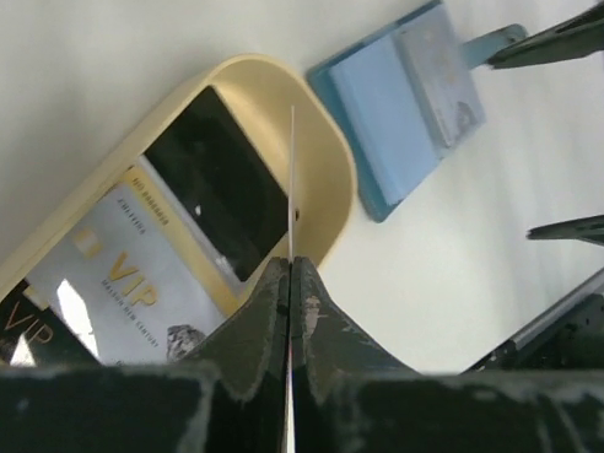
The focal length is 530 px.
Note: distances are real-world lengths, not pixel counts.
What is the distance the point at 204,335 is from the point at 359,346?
0.176 m

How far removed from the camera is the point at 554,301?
1.655 feet

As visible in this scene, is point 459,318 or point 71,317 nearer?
point 71,317

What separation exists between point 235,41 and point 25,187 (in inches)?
5.12

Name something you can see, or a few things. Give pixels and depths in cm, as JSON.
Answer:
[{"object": "dark card", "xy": [21, 324], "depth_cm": 20.0}]

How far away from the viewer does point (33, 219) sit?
0.695 ft

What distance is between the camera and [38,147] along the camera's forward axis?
213mm

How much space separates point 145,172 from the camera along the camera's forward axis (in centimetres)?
23.3

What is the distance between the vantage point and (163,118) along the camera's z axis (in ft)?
0.684

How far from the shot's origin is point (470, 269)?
1.356ft

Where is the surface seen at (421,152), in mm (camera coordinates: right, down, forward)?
(81, -50, 359)

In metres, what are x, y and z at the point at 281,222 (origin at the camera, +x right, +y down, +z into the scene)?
(-0.011, -0.002, 0.284)

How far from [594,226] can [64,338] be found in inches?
8.85

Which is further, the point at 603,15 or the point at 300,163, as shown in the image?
the point at 300,163

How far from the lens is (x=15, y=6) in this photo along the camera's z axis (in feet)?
0.683

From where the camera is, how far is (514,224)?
461mm

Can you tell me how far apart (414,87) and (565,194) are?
259 millimetres

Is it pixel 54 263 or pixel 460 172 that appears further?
pixel 460 172
